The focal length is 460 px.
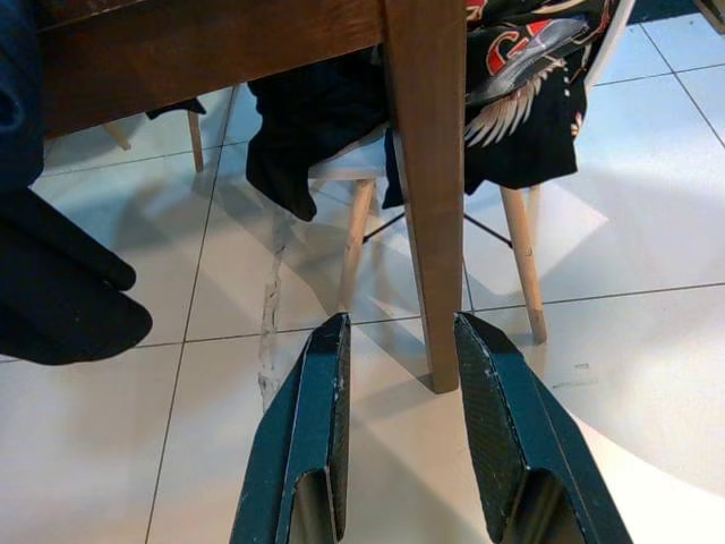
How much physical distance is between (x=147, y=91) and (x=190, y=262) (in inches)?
35.75

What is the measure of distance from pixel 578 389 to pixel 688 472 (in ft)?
0.59

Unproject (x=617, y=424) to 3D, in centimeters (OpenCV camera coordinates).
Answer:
(41.1, 25.3, 74.0)

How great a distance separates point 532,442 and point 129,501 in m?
0.94

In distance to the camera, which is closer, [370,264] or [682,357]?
[682,357]

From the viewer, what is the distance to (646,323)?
32.25 inches

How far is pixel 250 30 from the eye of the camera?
21.3 cm

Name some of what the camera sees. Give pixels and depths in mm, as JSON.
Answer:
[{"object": "table leg", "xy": [425, 193], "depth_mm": 341}]

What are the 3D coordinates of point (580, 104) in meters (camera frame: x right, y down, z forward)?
(0.189, -0.141, 0.397)

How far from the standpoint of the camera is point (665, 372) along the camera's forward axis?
0.77 meters

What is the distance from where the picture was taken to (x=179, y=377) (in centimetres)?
92.4

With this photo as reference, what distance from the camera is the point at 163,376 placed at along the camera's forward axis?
93.0 cm

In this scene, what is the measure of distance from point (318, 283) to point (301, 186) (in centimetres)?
41.4

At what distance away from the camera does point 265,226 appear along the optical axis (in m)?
1.11

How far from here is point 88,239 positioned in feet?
1.03

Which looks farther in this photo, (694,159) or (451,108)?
(694,159)

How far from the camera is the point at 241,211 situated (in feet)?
3.78

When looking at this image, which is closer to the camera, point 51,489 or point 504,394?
point 504,394
